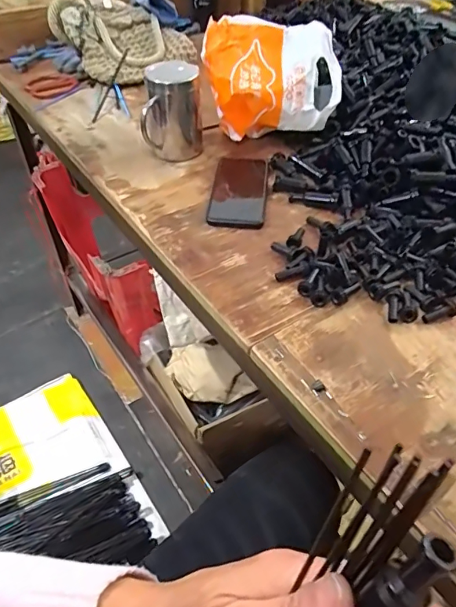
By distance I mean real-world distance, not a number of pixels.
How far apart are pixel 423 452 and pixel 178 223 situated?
15.17 inches

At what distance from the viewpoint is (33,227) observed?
1.64 meters

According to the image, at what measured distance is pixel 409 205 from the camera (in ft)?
1.92

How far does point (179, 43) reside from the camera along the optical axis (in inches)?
35.98

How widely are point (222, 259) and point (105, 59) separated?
0.54m

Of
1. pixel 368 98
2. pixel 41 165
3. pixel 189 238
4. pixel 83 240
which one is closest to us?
pixel 189 238

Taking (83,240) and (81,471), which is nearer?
(81,471)

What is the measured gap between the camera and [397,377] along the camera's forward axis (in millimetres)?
438

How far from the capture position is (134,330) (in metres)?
1.19

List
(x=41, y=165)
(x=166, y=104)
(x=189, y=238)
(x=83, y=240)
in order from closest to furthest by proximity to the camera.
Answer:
(x=189, y=238), (x=166, y=104), (x=41, y=165), (x=83, y=240)

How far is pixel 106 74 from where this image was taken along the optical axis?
84.7cm

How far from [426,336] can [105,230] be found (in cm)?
103.0

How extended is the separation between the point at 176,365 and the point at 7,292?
2.659 feet

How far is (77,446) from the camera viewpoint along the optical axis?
1148 mm

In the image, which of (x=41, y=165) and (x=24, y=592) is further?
(x=41, y=165)

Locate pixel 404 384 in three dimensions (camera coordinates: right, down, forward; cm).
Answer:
(16.5, 7.6, 43.3)

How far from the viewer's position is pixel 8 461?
1107 mm

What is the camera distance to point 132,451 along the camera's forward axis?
1141 mm

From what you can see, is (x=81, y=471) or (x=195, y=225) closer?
(x=195, y=225)

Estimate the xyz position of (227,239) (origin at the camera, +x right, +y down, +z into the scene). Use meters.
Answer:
(-0.001, -0.080, 0.576)

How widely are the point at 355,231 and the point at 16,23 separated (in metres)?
0.82

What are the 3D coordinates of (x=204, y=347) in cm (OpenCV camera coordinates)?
(-5.0, 9.4, 98.6)

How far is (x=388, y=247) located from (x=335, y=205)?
0.10m
